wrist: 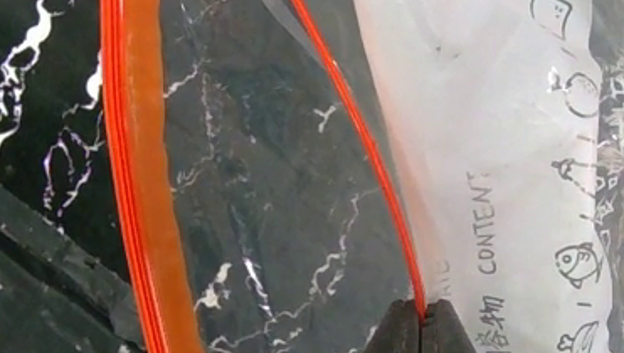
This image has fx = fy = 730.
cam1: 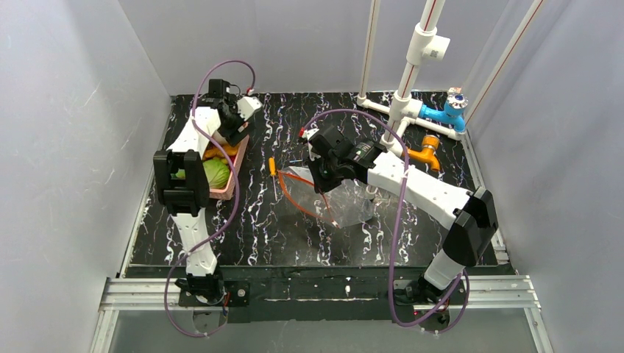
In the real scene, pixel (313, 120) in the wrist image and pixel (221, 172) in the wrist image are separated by 5 centimetres, point to point.
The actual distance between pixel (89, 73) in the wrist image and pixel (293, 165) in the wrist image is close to 10 centimetres.
